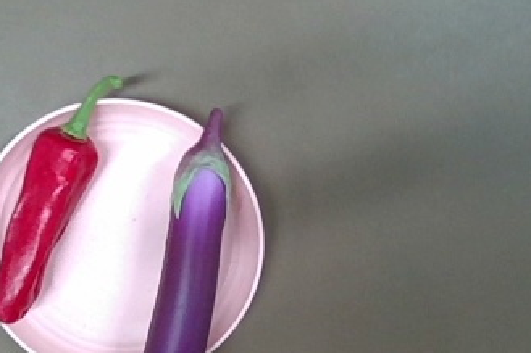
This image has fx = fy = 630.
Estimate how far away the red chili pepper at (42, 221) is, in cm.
41.8
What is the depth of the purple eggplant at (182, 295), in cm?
40.9
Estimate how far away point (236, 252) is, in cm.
44.3
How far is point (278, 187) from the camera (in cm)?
44.6
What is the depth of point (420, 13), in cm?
42.3
